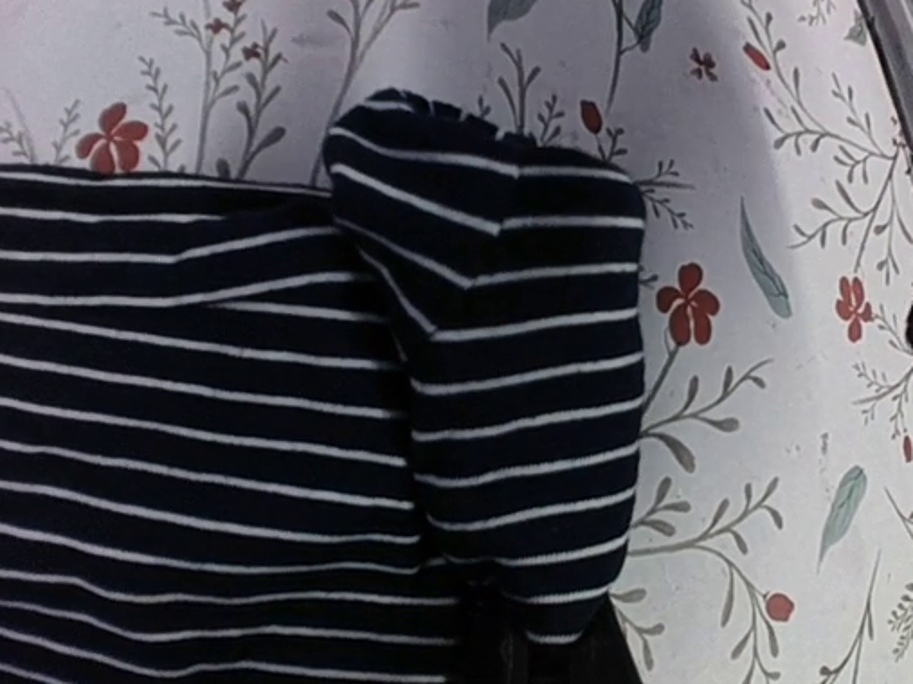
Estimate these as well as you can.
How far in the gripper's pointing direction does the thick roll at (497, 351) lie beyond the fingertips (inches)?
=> ~0.4 in.
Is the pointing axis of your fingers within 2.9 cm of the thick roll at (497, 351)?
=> No.
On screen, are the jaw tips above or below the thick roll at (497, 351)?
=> Below.
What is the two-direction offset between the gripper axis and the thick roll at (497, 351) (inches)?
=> 0.3 in left, 1.8 in up.
